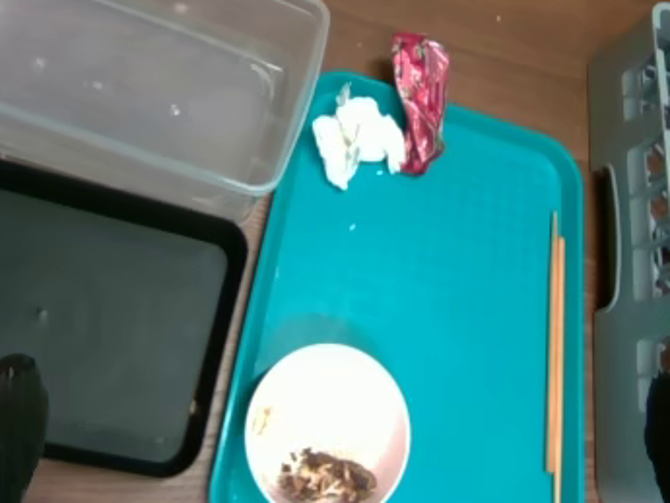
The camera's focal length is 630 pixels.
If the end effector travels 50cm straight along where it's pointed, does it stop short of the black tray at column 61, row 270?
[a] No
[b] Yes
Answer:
[a]
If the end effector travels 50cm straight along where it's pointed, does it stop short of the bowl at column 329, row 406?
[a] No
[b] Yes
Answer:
[a]
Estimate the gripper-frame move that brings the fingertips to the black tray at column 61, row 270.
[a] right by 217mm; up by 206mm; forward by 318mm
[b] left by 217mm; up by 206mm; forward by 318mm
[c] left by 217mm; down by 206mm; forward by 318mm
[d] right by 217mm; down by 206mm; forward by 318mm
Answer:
[c]
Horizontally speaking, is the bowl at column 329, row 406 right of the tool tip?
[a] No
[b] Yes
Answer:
[a]
